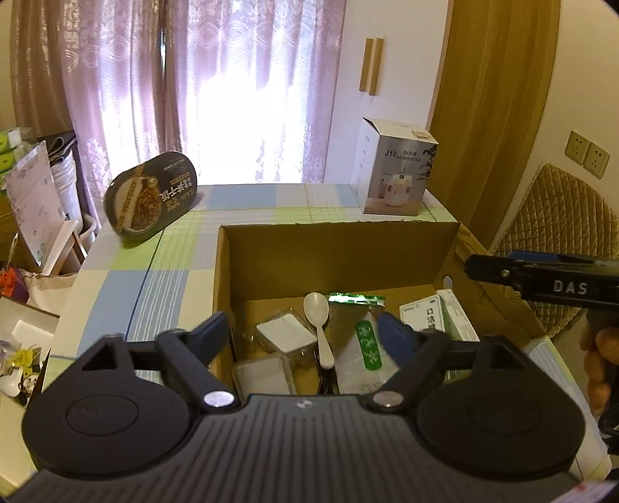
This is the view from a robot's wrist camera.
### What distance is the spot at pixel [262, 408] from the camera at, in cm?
5.8 centimetres

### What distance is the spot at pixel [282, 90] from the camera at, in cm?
126.5 centimetres

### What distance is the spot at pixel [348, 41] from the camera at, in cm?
106.2 centimetres

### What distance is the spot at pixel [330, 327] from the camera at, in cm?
36.9 centimetres

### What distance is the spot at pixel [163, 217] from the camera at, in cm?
49.7 centimetres

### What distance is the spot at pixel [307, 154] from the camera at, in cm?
149.7 centimetres

